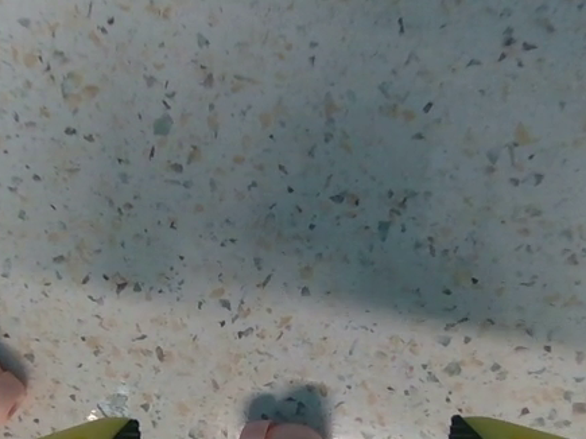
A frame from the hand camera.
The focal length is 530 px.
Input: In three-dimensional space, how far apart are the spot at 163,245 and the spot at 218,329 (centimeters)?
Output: ~2.4 cm
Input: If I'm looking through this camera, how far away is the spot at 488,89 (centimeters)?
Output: 11.0 cm, roughly.
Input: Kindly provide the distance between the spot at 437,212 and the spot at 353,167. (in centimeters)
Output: They're about 2.0 cm apart.
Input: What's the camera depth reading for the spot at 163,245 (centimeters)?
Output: The spot at 163,245 sits about 12.3 cm away.
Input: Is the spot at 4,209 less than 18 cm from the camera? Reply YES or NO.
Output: YES.
